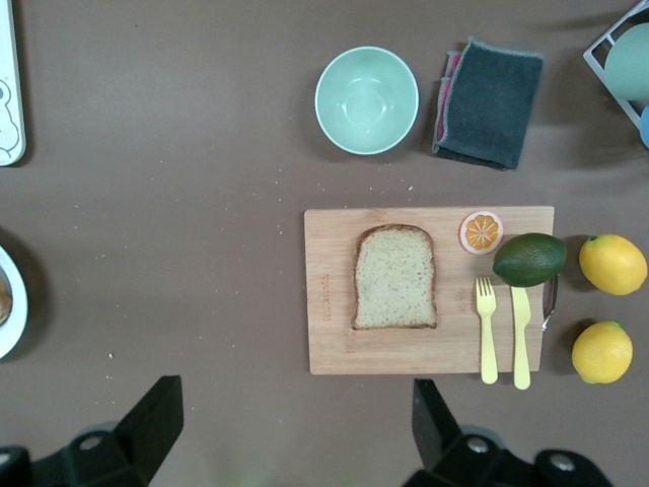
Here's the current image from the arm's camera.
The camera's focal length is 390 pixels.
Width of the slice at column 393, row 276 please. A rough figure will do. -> 11 centimeters
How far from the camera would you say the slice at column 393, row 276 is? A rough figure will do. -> 52 centimeters
